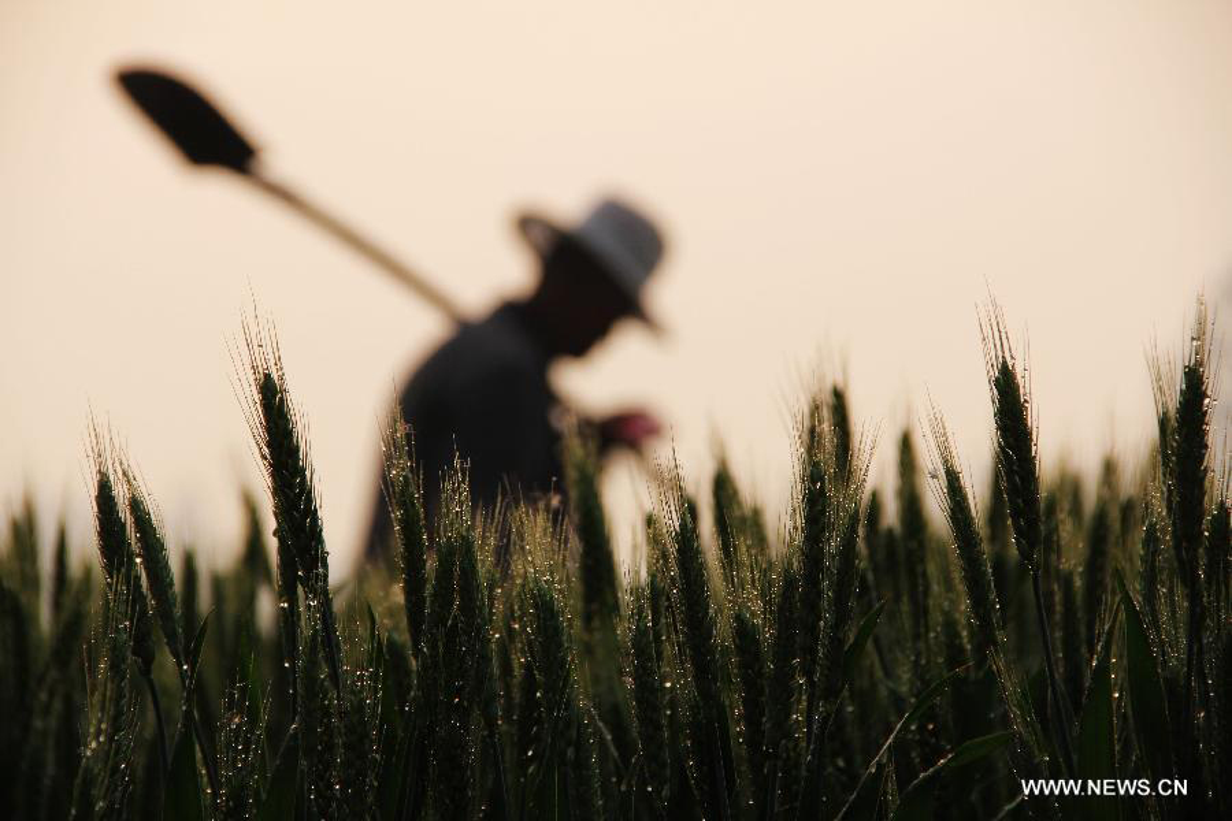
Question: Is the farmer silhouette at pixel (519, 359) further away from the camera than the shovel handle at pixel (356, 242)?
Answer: no

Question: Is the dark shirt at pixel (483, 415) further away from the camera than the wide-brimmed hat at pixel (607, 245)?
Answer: no

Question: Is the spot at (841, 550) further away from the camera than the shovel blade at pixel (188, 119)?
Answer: no

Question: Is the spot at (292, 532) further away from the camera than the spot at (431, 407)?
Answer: no

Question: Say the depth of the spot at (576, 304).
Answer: about 3.3 m

